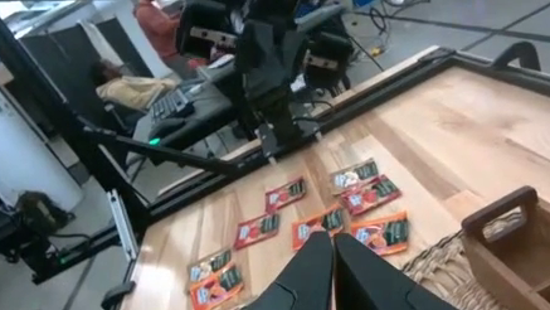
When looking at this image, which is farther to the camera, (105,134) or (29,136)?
(29,136)

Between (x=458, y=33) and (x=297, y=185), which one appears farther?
(x=458, y=33)

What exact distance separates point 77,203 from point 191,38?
447.8 cm

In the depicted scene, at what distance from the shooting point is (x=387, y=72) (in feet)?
3.064

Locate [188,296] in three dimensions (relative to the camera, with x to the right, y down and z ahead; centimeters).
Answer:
(-12.4, 20.3, 58.0)

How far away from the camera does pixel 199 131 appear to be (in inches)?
47.50

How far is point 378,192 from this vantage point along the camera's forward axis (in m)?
0.572

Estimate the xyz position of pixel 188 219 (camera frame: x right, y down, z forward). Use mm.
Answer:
(-170, 129, 808)

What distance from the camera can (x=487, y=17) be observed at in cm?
351.4

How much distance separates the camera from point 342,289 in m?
0.089

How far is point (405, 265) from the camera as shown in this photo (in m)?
0.426

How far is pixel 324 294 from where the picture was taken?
7.0 centimetres

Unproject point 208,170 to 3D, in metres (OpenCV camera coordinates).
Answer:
(-0.138, 0.034, 0.865)

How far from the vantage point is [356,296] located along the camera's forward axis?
77 mm

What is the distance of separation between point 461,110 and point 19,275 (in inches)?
157.08

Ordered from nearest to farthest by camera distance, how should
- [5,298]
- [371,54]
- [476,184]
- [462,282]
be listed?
1. [462,282]
2. [476,184]
3. [5,298]
4. [371,54]

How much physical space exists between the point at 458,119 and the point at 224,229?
424 millimetres

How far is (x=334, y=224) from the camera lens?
557 millimetres

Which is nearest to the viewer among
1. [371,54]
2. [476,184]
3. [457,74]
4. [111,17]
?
[476,184]

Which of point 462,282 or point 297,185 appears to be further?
point 297,185

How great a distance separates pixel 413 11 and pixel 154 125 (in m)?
4.302

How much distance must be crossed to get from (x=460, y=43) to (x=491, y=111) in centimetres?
305.3

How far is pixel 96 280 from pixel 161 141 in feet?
6.606
